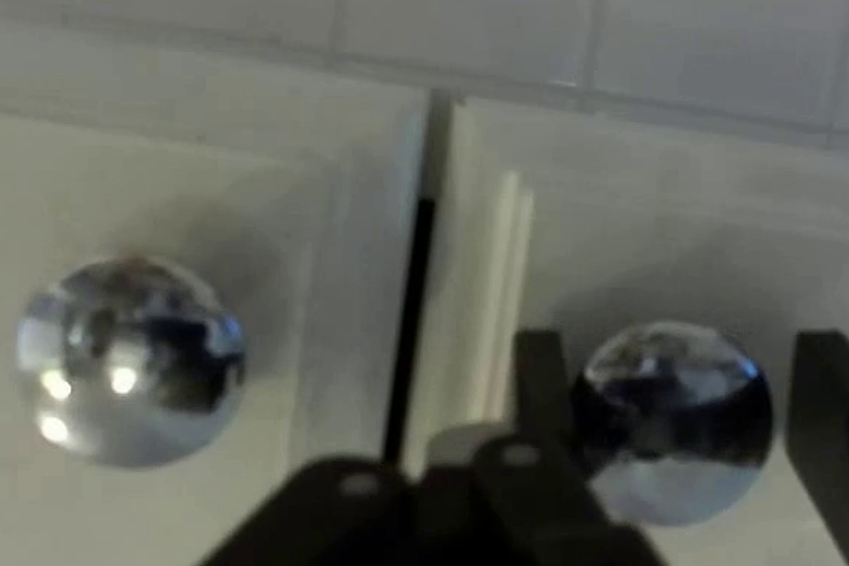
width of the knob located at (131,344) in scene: 3.2 centimeters
